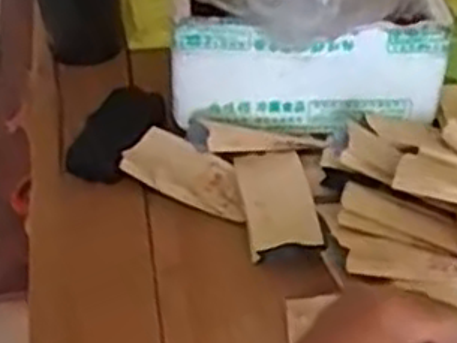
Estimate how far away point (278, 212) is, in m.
0.685
